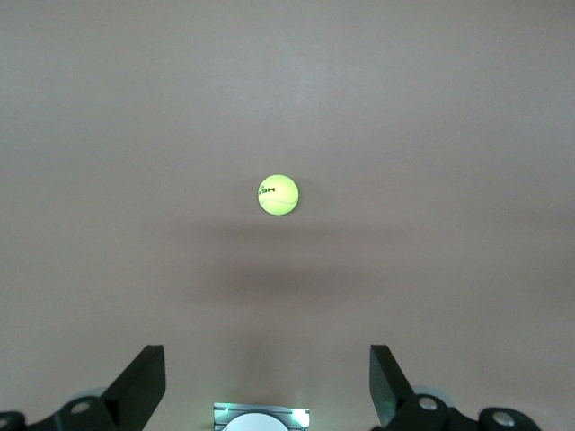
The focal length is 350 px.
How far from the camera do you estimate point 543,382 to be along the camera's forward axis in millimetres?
667

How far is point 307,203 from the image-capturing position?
60.4cm

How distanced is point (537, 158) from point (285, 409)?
0.65 metres

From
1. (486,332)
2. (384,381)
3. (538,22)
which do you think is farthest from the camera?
(486,332)

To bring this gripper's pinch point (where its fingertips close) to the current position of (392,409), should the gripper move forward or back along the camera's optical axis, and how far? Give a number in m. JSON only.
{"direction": "back", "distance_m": 0.048}

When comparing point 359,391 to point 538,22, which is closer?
point 538,22

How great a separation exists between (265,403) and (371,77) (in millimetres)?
638

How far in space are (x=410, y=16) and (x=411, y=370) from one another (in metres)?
0.62

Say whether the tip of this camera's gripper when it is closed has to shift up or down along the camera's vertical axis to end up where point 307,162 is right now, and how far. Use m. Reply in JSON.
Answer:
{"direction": "up", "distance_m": 0.159}

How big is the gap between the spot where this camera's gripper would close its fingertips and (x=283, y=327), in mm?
511

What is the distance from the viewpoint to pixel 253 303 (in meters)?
0.65

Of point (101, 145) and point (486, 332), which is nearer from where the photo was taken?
point (101, 145)

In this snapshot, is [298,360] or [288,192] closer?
[288,192]

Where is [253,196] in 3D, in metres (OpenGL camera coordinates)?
(-0.063, 0.040, -0.603)

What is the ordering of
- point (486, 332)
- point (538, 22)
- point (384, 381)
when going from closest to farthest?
point (384, 381) < point (538, 22) < point (486, 332)

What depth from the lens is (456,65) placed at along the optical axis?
1.800 ft

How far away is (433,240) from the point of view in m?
0.61

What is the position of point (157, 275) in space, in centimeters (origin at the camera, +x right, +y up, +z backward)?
(-24.3, -10.2, -63.7)

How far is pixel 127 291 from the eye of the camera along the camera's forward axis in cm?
64.6

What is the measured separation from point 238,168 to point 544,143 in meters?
0.51

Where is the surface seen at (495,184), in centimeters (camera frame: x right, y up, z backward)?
(34.9, 5.9, -58.9)

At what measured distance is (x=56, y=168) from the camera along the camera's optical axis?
1.963 feet

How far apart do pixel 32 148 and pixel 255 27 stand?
0.43 metres

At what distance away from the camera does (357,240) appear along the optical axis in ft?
2.02

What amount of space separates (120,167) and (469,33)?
608mm

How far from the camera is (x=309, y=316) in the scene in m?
0.65

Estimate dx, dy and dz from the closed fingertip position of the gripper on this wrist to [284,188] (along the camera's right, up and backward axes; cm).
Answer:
(0.1, 11.1, -38.2)
